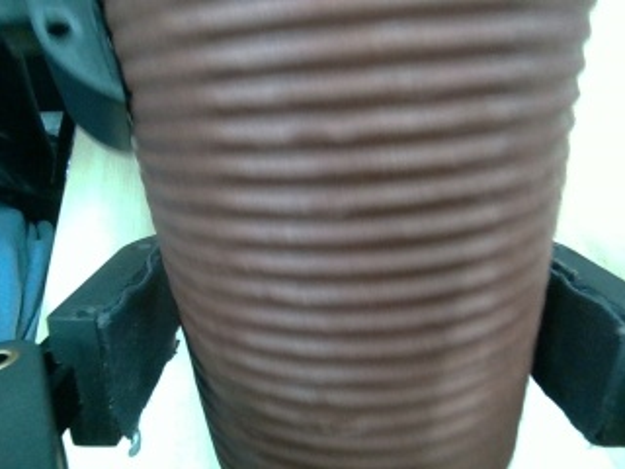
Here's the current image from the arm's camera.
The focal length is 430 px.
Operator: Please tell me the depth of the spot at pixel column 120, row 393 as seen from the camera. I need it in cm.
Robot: 6.8
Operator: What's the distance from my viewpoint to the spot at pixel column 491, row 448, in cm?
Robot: 6.9
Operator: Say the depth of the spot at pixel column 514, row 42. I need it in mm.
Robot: 46
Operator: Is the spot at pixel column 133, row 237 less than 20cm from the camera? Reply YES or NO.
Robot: NO
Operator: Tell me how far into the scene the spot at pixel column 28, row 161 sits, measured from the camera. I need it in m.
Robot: 0.322
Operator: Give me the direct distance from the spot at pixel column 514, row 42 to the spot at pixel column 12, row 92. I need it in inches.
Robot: 15.0
